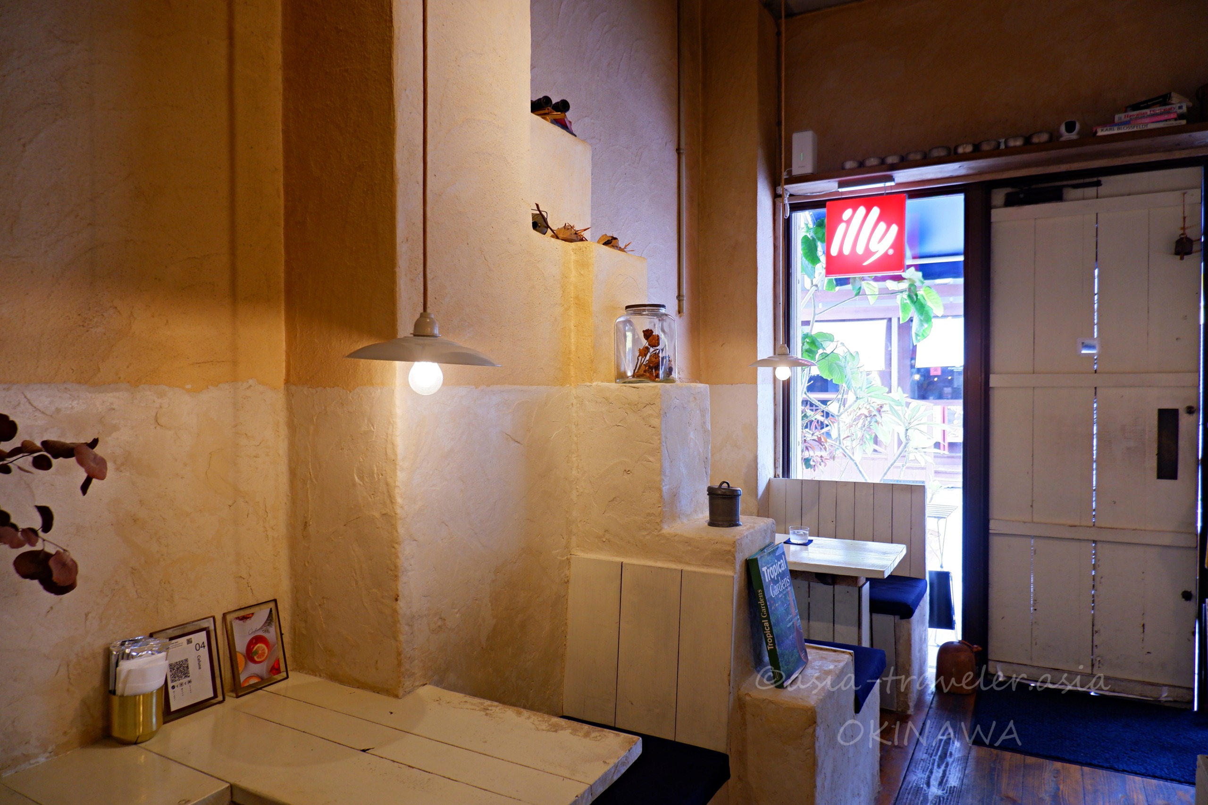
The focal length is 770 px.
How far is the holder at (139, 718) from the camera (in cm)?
133.5
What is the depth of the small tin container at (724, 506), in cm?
199.4
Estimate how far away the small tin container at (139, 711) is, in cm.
133.5
